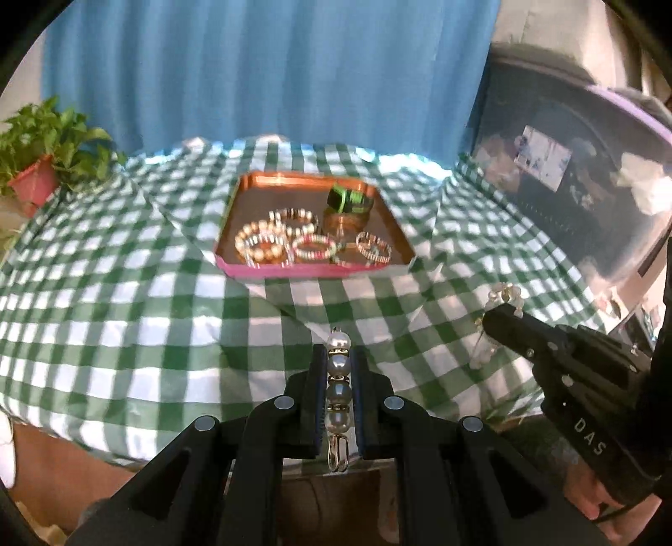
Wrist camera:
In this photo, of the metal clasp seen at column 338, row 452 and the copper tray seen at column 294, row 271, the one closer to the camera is the metal clasp.
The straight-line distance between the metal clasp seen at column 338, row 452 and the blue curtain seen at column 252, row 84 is 68.2 cm.
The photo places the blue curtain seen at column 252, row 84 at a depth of 45.3 cm.
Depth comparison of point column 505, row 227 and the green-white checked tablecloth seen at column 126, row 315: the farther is point column 505, row 227.
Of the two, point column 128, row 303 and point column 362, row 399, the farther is point column 128, row 303.
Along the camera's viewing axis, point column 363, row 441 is 6.6 cm out.
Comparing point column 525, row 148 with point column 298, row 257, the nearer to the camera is point column 298, row 257.
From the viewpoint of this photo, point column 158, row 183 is 39.8 cm away.
